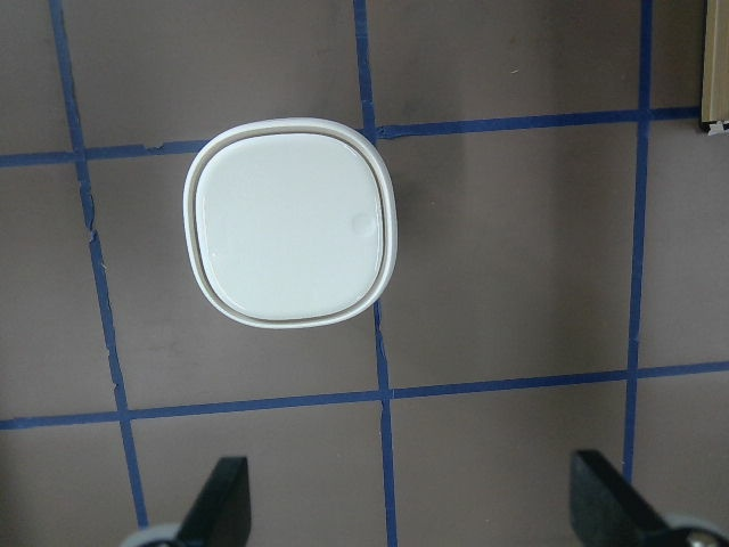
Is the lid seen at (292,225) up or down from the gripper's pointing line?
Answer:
up
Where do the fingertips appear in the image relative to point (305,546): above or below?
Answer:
above
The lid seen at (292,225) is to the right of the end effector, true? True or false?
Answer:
false
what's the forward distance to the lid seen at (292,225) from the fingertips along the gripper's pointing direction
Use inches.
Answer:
roughly 6.9 in
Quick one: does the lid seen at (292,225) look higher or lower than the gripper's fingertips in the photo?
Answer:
higher
